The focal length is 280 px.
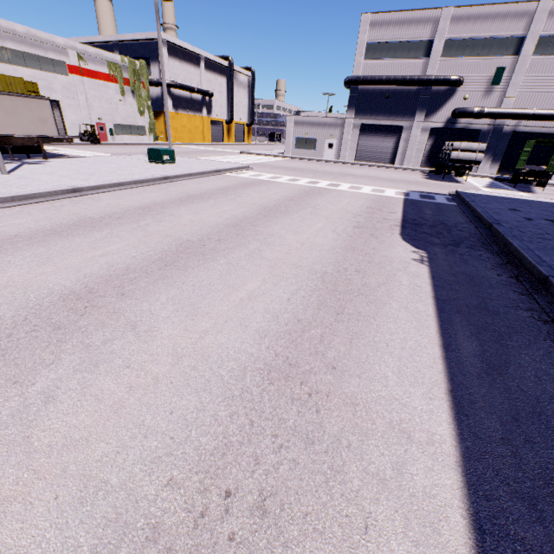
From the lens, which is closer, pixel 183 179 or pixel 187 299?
pixel 187 299

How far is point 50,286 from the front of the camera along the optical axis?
492 cm

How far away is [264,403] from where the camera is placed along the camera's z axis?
3.07 m

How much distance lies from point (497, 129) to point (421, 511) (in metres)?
39.8

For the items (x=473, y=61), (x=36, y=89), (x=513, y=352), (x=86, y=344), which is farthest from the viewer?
(x=473, y=61)

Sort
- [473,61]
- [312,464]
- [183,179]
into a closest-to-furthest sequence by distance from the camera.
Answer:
[312,464] → [183,179] → [473,61]

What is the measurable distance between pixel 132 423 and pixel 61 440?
1.95ft

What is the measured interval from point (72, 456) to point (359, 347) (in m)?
3.44

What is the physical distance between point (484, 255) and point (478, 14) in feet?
114

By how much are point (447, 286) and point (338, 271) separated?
231 cm

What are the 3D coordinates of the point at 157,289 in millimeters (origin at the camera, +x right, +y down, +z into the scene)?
(-2180, 230, 5074)

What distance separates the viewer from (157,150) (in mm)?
19484

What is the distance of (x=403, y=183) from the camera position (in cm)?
2109

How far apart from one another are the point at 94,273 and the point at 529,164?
41.7m

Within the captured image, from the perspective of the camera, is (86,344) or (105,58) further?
(105,58)

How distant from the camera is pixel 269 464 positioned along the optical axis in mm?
2506

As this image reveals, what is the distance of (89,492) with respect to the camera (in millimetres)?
2225

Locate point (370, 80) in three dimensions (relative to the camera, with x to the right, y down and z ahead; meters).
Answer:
(10.68, -22.50, 31.78)

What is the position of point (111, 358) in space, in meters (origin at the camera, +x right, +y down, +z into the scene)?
(-2.10, 1.04, 3.51)

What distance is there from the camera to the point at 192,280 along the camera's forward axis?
5480mm

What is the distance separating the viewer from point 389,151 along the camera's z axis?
115 ft

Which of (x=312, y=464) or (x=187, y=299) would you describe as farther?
(x=187, y=299)

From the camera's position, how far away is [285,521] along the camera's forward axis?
7.02 feet
